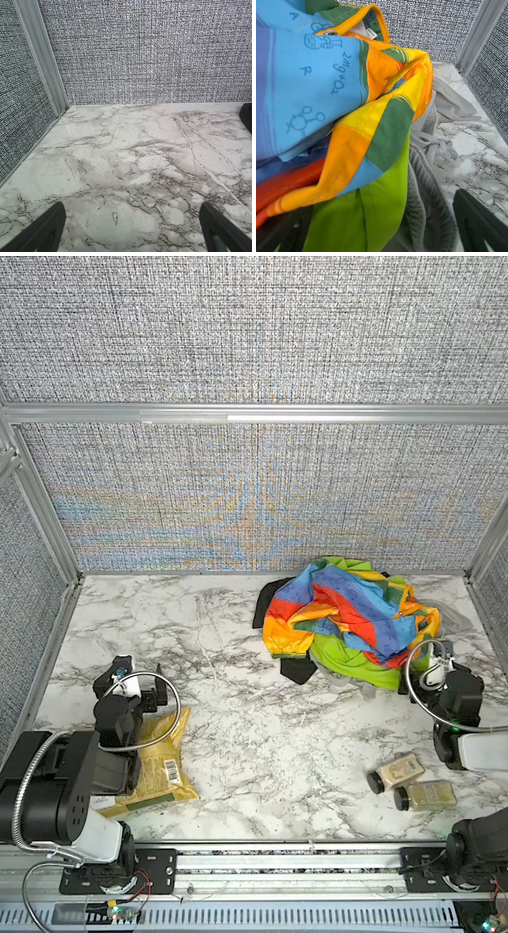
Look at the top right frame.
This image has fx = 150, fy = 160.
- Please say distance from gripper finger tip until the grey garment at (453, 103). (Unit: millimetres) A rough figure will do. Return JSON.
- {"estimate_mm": 228}
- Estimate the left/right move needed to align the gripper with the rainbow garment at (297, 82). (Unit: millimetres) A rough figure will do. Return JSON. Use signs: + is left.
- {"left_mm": 48}
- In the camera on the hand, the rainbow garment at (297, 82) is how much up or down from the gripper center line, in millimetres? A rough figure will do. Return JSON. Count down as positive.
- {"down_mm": -64}
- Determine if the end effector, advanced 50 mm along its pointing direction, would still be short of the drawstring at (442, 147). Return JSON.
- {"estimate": true}
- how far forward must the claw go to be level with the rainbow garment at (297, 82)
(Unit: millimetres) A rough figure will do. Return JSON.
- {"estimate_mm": 22}
